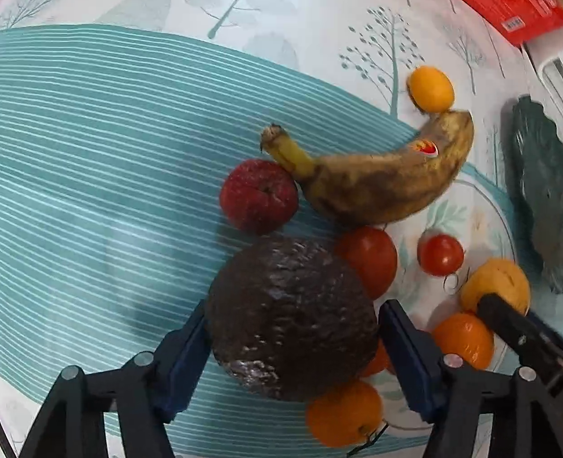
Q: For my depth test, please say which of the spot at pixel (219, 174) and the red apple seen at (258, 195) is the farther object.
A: The spot at pixel (219, 174), by depth.
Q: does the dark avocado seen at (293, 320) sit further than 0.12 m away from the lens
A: No.
